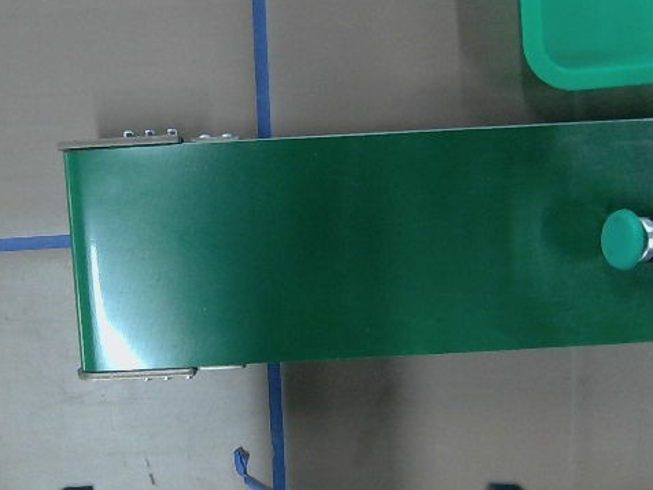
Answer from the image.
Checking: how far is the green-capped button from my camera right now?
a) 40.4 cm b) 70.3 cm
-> a
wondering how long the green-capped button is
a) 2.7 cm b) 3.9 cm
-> b
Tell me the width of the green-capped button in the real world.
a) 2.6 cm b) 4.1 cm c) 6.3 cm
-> a
